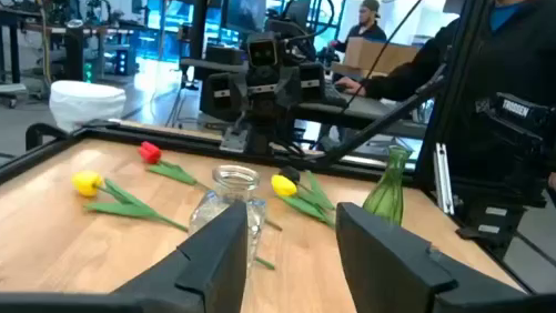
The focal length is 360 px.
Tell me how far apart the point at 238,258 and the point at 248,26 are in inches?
58.70

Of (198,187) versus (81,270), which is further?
(198,187)

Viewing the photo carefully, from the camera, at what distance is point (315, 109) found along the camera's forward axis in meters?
1.256

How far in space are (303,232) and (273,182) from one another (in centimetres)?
12.9

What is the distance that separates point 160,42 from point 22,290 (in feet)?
15.695

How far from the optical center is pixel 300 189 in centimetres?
66.3

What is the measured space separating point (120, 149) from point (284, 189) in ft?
1.158

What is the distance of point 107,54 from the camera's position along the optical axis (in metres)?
4.717

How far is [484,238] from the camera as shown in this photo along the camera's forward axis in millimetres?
601

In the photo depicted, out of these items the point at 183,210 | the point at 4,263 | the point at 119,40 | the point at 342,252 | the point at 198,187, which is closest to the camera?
the point at 342,252

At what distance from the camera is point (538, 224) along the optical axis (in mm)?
3104

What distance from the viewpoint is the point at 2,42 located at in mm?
4001

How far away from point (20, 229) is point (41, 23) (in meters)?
4.507

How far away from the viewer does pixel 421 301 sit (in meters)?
0.062

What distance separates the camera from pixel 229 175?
1.129ft

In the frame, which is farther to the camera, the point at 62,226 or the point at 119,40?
the point at 119,40

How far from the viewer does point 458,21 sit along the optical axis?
28.63 inches

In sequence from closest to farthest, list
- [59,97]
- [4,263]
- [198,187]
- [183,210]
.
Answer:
1. [4,263]
2. [183,210]
3. [198,187]
4. [59,97]

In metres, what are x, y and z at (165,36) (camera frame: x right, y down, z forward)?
(-1.474, -1.577, 4.651)

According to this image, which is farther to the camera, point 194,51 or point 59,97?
point 59,97

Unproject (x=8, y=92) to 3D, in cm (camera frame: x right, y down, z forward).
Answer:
(-302.0, -71.5, 384.2)

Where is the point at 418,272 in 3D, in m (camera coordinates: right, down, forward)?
(0.025, 0.021, 0.065)

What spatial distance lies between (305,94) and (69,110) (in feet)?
7.126
